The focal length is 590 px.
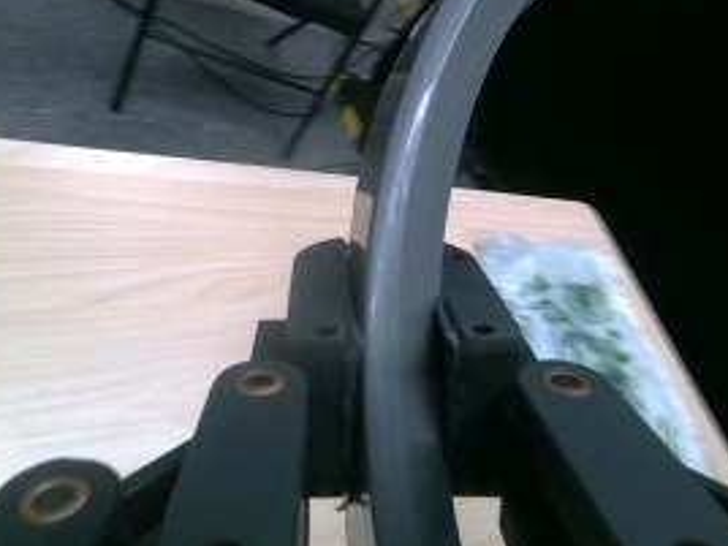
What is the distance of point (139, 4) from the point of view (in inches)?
56.55

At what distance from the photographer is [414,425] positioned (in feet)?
0.266

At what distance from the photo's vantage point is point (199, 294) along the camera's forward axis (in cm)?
38.3

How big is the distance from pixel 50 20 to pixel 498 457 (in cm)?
149.1

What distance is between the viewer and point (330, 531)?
1.172 ft

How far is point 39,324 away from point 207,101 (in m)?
1.207

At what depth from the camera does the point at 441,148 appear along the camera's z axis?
0.287ft

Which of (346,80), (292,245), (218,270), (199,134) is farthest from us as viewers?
(346,80)

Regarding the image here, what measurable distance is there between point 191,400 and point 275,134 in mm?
1242

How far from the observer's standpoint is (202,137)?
4.409 feet

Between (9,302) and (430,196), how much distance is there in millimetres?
304

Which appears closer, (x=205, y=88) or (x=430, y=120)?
(x=430, y=120)

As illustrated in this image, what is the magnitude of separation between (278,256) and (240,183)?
0.221 feet

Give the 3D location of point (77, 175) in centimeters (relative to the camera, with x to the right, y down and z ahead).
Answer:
(-18.8, -6.4, 37.1)

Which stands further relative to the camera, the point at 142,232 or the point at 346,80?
the point at 346,80

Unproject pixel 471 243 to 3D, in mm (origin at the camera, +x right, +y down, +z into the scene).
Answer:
(105, -30, 591)

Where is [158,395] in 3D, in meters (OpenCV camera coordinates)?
(-0.119, 0.070, 0.335)

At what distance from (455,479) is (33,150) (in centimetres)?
37.5

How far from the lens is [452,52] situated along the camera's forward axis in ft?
0.290

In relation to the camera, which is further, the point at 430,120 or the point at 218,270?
the point at 218,270

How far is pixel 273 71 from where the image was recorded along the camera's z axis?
1.598 metres

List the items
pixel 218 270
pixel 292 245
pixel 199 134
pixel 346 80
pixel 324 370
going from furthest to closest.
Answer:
1. pixel 346 80
2. pixel 199 134
3. pixel 292 245
4. pixel 218 270
5. pixel 324 370

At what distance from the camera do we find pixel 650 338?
2.244 feet
